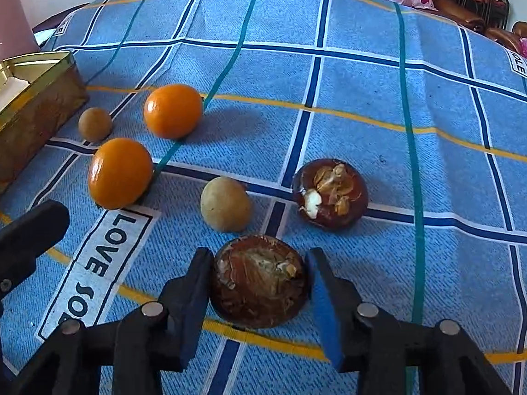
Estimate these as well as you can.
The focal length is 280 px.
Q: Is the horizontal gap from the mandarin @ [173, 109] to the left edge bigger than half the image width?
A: no
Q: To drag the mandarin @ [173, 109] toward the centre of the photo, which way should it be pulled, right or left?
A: right
